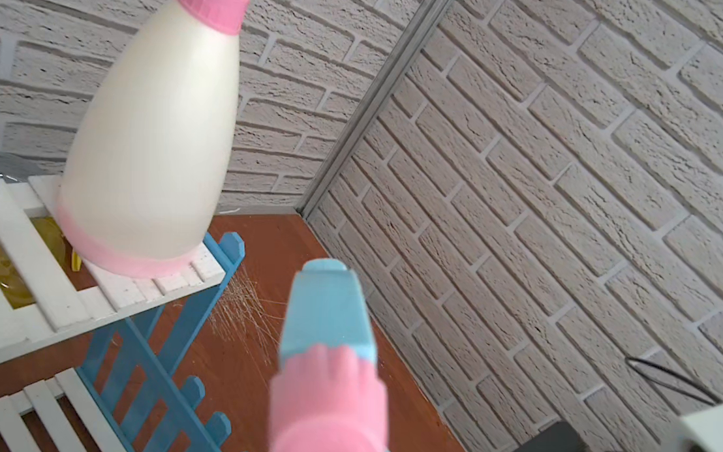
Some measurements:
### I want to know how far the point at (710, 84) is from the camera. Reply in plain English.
In camera coordinates, the point at (710, 84) has a depth of 611 millimetres.

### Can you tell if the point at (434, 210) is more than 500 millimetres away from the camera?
yes

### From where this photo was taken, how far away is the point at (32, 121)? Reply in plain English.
Seen from the camera, the point at (32, 121) lies at a depth of 520 millimetres.

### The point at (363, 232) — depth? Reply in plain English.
The range from the camera to the point at (363, 232) is 933 millimetres.

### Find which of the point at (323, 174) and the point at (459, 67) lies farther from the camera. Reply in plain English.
Of the two, the point at (323, 174) and the point at (459, 67), the farther is the point at (323, 174).

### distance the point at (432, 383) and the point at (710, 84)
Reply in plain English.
From the point at (432, 383) to the point at (710, 84) it is 589 millimetres.

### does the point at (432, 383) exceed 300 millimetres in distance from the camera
yes

